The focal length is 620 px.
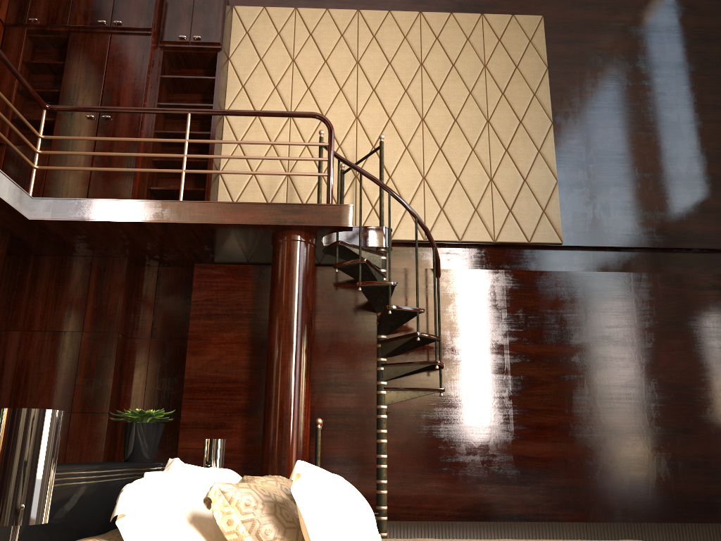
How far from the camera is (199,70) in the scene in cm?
583

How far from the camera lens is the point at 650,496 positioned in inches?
170

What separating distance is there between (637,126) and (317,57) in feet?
10.0

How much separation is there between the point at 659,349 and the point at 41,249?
15.6 feet

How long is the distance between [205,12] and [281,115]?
1.78 m

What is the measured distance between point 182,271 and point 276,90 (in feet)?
6.21

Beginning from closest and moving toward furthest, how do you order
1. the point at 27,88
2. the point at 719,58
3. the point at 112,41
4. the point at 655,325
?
the point at 27,88 → the point at 655,325 → the point at 112,41 → the point at 719,58

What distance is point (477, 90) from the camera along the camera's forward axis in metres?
5.83

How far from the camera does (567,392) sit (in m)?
4.50

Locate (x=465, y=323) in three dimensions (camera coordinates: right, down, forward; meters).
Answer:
(0.78, 0.39, 4.62)

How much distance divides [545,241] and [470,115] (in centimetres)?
136

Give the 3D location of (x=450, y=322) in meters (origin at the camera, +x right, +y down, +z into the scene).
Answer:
(0.66, 0.39, 4.62)

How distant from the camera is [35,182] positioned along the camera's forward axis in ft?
16.2

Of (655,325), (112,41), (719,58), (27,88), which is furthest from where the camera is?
(719,58)

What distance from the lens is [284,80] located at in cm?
579

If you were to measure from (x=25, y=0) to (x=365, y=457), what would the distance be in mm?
4770

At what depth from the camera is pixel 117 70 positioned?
527 centimetres

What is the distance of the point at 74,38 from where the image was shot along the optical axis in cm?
534

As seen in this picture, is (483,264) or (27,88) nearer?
(27,88)

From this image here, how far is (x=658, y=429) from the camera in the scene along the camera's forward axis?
14.6ft

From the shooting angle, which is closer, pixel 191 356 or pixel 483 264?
pixel 191 356

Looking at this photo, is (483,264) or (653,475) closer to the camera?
(653,475)

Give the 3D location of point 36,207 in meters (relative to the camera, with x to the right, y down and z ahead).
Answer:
(-2.20, -0.43, 4.25)
